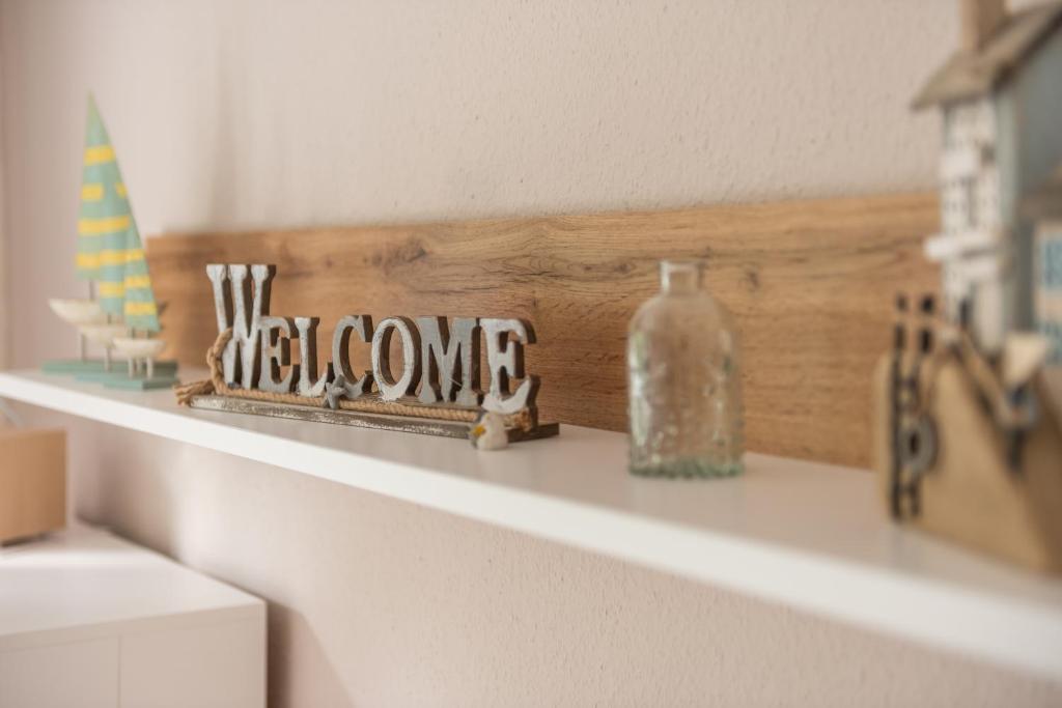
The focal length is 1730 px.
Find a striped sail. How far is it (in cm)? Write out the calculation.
Location: (112, 233)
Edges: (88, 100), (131, 327)
Apparent size = sqrt((131 - 88)^2 + (327 - 100)^2) = 231 px
Real size ≈ 22.0 cm
Depth = focal length * real size / apparent size = 1730 * 22.0 / 231 = 164.8 cm
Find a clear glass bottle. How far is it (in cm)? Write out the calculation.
Location: (683, 380)
Edges: (677, 261), (689, 476)
Apparent size = sqrt((689 - 677)^2 + (476 - 261)^2) = 215 px
Real size ≈ 13.0 cm
Depth = focal length * real size / apparent size = 1730 * 13.0 / 215 = 104.6 cm
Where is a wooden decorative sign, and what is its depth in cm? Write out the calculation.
Location: (371, 389)
Edges: (213, 347), (534, 395)
Apparent size = sqrt((534 - 213)^2 + (395 - 347)^2) = 325 px
Real size ≈ 23.8 cm
Depth = focal length * real size / apparent size = 1730 * 23.8 / 325 = 126.7 cm
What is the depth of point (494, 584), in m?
1.360
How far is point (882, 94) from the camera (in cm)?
107.3
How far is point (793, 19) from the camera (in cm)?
111.5
